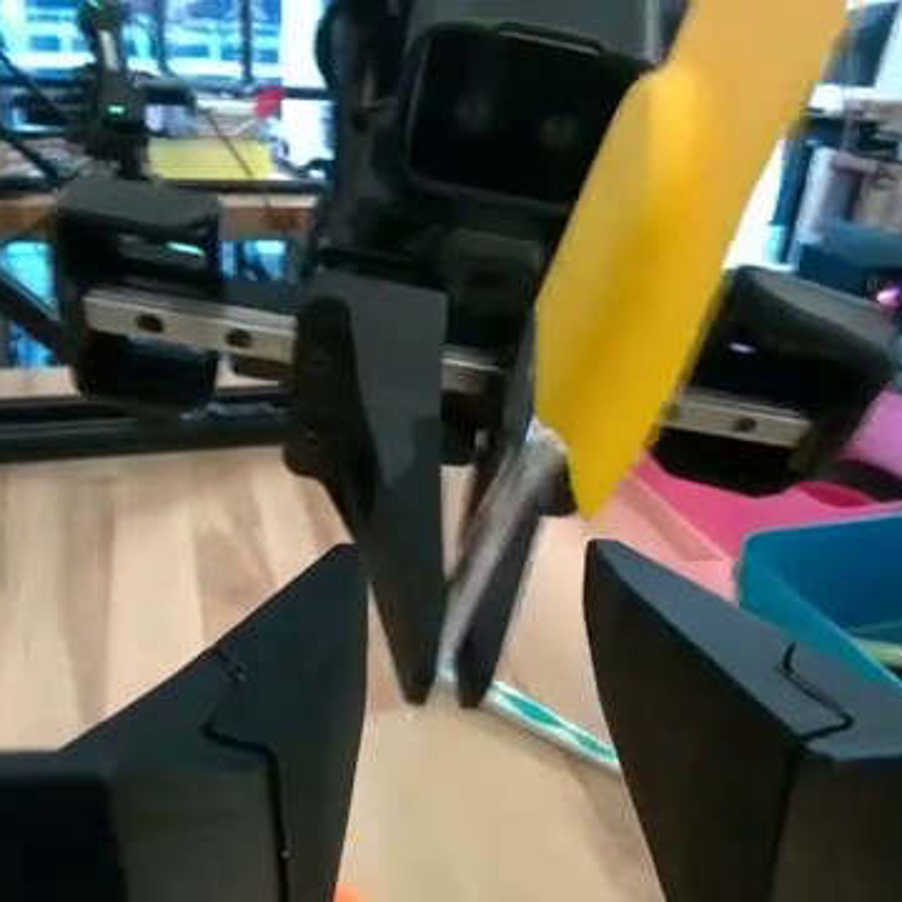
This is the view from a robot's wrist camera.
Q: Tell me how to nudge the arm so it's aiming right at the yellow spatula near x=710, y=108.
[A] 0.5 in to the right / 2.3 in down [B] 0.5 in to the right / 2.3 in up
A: [B] 0.5 in to the right / 2.3 in up
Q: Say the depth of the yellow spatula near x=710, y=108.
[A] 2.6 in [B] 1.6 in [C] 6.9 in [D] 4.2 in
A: [A] 2.6 in
